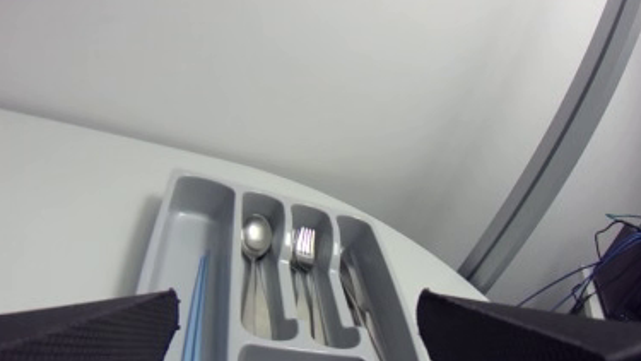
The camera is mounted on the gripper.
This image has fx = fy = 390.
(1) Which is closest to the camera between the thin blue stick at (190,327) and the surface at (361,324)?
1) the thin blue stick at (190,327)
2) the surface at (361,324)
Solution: 1
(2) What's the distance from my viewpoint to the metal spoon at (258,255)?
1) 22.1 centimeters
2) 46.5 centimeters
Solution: 2
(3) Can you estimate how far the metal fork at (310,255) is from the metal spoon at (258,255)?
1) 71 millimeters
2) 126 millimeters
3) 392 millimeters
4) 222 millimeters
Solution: 1
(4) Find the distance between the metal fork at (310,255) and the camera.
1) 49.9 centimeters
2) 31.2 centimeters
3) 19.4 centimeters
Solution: 1
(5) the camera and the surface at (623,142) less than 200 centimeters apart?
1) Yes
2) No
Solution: 1
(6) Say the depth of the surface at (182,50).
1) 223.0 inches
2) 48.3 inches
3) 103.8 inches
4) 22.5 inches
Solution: 4
